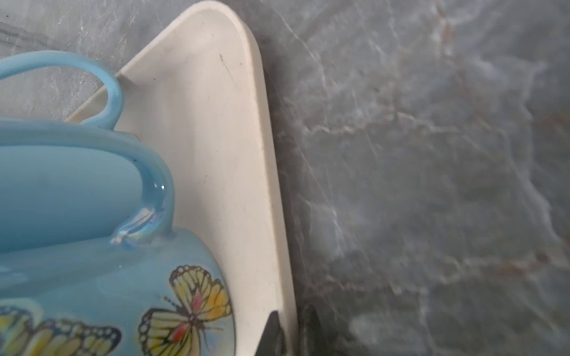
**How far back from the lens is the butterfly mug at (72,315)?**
72 millimeters

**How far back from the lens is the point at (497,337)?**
63 millimeters

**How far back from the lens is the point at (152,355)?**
83 millimeters

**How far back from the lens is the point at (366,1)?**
82 millimeters

